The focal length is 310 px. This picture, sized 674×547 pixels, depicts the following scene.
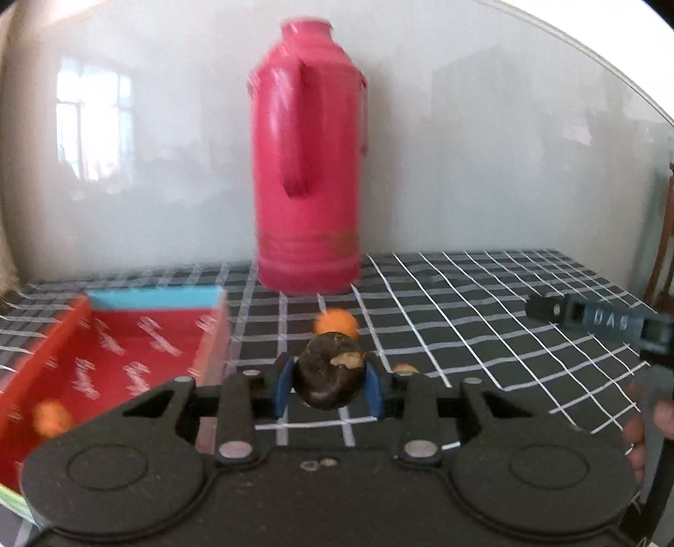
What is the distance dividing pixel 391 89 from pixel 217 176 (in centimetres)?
31.9

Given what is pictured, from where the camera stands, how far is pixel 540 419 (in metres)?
0.063

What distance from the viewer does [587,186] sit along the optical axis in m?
0.552

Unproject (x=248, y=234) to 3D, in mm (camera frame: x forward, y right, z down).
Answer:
(505, -134, -83)

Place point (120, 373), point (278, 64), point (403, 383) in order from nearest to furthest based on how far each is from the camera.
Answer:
point (403, 383) → point (120, 373) → point (278, 64)

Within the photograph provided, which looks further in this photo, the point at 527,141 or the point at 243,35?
the point at 527,141

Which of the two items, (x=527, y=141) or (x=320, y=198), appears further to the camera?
(x=527, y=141)

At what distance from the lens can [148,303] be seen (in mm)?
280

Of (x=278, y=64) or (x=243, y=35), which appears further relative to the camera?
(x=243, y=35)

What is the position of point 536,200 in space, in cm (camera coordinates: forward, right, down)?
(54.7, 44.0, -18.0)

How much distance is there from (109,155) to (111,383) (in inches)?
16.11

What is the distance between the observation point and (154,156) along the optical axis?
1.413ft

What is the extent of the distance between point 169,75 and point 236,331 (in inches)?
16.91

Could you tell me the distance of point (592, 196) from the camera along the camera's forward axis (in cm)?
56.4

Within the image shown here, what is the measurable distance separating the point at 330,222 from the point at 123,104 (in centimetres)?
42.1

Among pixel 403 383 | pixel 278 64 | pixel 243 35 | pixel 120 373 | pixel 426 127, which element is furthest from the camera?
pixel 426 127

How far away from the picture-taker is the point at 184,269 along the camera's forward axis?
0.481 meters

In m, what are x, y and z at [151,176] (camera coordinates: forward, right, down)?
(0.443, -0.297, -0.182)

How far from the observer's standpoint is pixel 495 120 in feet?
1.559

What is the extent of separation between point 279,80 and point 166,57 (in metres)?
0.296

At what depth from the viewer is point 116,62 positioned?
1.131ft

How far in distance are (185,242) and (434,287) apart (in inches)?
15.96

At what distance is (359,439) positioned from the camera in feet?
0.655
